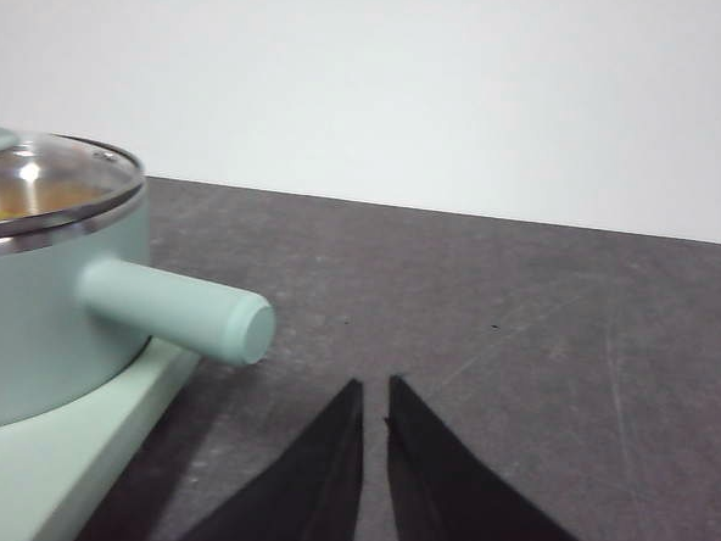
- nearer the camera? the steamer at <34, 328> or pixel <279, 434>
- The steamer at <34, 328> is the nearer one.
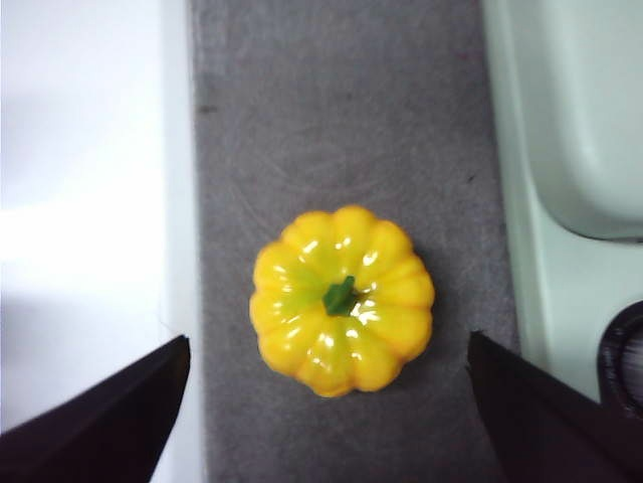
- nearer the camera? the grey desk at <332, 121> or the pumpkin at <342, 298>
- The pumpkin is the nearer one.
